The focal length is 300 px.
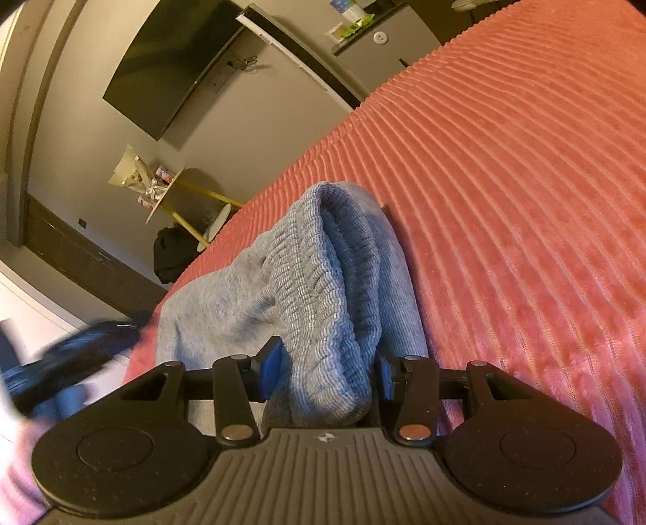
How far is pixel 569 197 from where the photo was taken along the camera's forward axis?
127 millimetres

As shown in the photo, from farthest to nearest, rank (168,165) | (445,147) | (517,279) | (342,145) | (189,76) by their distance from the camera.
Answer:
(168,165) > (189,76) > (342,145) > (445,147) > (517,279)

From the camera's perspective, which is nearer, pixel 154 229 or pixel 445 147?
pixel 445 147

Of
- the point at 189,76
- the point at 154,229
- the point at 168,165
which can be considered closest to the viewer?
the point at 189,76

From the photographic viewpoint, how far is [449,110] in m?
0.26

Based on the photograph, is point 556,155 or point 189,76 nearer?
point 556,155

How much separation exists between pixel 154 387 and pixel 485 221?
186 millimetres

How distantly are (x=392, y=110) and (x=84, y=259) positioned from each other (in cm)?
307.3

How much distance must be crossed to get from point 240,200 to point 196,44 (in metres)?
1.11

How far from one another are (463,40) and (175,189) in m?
1.97

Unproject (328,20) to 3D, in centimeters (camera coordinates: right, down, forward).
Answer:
(0.2, -128.4, 112.9)

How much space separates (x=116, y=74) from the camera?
1.20 metres

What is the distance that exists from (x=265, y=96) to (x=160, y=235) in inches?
46.67

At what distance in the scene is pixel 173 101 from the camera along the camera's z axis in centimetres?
141.0

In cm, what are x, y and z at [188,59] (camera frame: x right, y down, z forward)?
(-77.9, -120.4, 124.1)

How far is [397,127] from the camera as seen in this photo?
311 mm

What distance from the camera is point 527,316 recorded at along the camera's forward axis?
117mm

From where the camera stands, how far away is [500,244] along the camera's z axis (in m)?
0.15

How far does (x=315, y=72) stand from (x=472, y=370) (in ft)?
4.92

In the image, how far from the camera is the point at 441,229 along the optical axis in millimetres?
189

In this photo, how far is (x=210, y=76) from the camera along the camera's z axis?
55.15 inches

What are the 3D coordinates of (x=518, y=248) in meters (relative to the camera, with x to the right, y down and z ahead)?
(0.103, -0.014, 0.140)

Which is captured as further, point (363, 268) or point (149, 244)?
point (149, 244)
